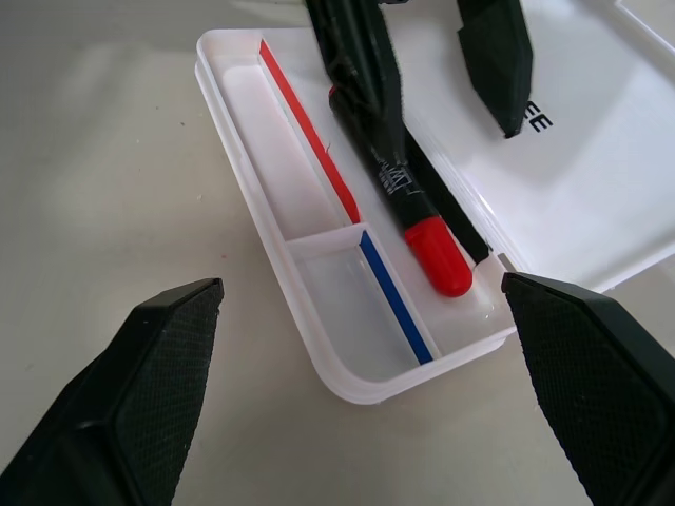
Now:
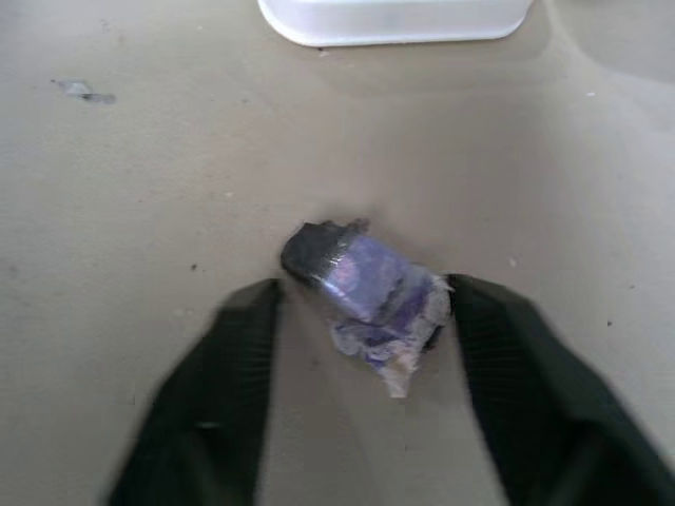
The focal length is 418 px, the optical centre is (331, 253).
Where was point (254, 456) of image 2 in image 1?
on the gripper
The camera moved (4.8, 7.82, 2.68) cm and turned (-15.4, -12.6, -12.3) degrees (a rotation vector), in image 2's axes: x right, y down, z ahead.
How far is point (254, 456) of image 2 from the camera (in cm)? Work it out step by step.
In image 1: it moves with the camera, so can't triangulate
Estimated depth ≈ 7.3 cm
